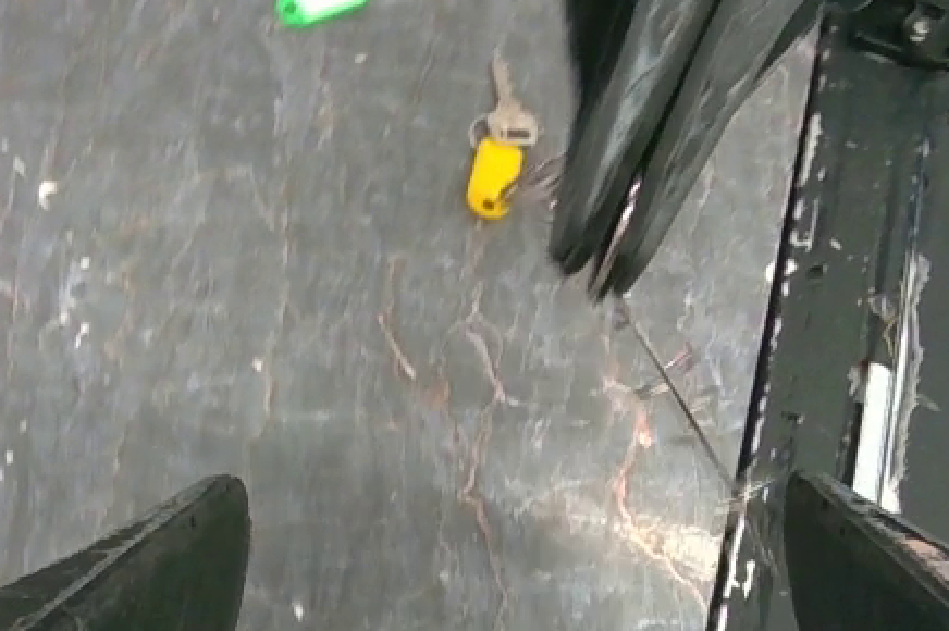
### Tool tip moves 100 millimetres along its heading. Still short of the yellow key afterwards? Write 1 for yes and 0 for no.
1

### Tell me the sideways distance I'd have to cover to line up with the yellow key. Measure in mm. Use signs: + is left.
8

